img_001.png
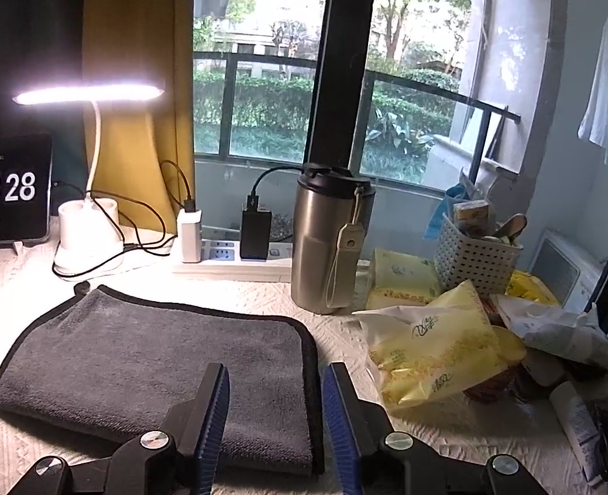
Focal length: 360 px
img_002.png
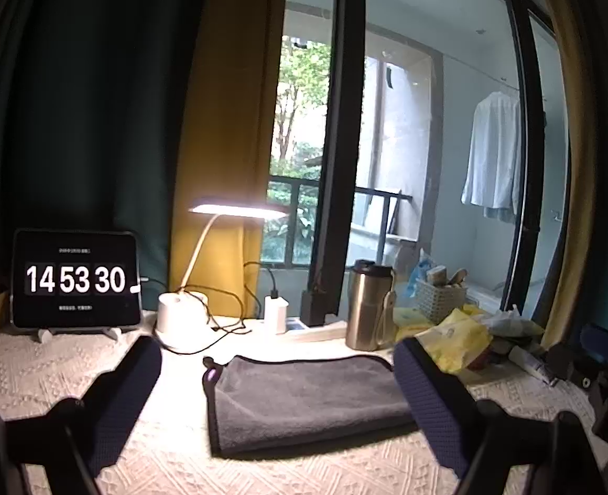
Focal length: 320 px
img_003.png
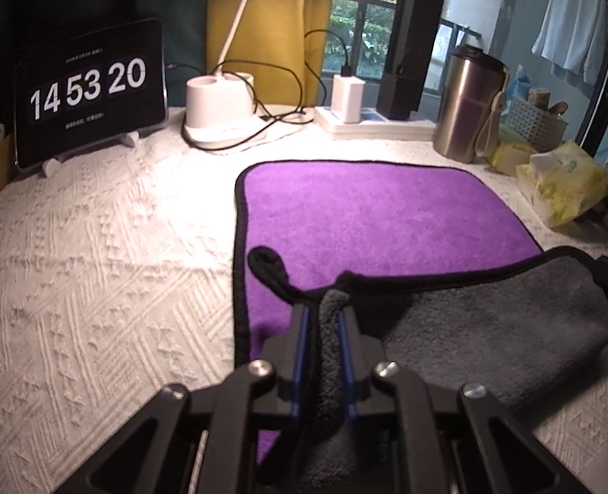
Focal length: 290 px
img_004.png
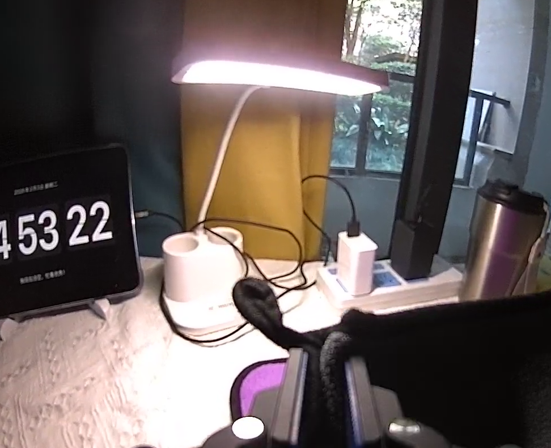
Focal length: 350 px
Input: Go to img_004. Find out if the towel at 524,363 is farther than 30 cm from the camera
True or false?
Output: false
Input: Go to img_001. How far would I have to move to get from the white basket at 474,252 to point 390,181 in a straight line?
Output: 187.8 cm
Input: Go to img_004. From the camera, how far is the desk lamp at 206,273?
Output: 36.6 cm
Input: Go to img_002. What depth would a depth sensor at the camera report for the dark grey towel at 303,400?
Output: 39.3 cm
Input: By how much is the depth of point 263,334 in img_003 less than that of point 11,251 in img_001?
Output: 27.9 cm
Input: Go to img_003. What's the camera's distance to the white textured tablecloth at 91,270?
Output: 17.1 cm
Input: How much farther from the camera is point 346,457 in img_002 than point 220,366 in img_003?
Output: 16.0 cm
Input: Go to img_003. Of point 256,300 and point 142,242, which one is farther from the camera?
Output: point 142,242
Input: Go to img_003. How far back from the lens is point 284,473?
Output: 8.0 cm
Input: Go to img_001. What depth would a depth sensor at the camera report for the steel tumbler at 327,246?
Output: 38.8 cm
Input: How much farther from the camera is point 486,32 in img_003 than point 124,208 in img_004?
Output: 95.7 cm
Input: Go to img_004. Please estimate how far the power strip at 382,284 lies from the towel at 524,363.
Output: 25.5 cm
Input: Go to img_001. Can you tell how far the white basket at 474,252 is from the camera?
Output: 42.4 cm
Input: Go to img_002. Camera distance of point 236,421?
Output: 31.0 cm
